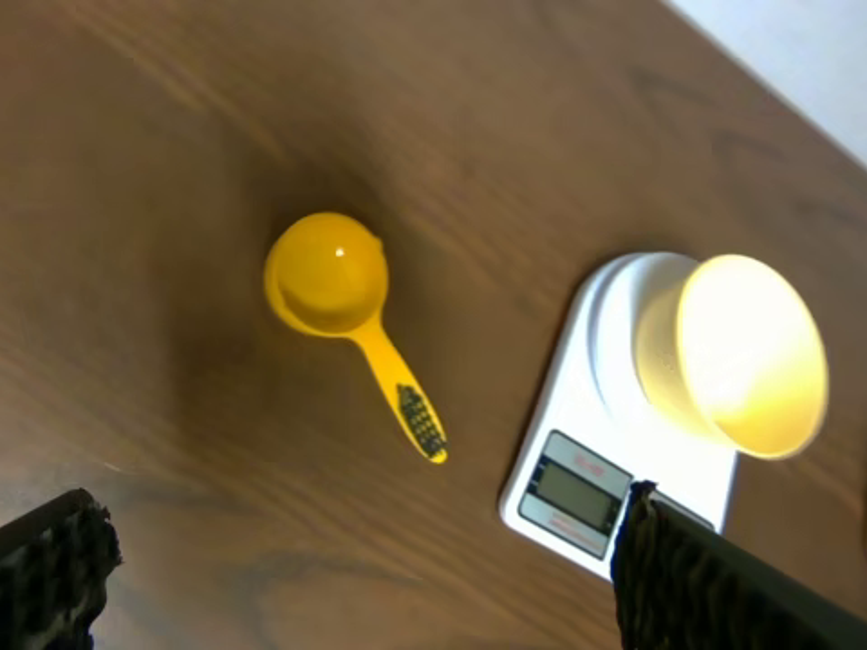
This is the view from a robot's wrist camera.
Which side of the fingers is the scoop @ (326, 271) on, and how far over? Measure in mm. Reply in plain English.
The left/right displacement of the scoop @ (326, 271) relative to the tool tip is 24 millimetres to the left.
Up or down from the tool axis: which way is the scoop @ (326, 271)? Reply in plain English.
In gripper coordinates, the vertical direction toward the scoop @ (326, 271) is down.
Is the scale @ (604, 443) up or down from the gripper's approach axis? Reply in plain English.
To aim directly at the scale @ (604, 443), the end effector must shift, in its own frame, down.
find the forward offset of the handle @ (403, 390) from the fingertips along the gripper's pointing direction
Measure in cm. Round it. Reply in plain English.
The axial distance from the jaws to the handle @ (403, 390) is 21 centimetres.
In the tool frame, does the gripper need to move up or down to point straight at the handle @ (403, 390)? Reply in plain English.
In the gripper frame, pointing straight at the handle @ (403, 390) requires the gripper to move down.
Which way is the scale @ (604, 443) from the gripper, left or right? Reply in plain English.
Relative to my fingers, the scale @ (604, 443) is on my right.
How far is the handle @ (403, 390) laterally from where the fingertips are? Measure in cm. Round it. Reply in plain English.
The lateral offset of the handle @ (403, 390) from the gripper fingertips is 2 centimetres to the right.
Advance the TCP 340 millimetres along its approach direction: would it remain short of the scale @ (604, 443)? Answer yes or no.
No
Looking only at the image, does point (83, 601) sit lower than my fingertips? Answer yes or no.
Yes.
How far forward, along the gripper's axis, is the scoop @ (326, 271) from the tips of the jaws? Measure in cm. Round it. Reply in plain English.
The approach-axis offset between the TCP and the scoop @ (326, 271) is 23 centimetres.
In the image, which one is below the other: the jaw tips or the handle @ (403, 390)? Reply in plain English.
In the image, the jaw tips are below the handle @ (403, 390).
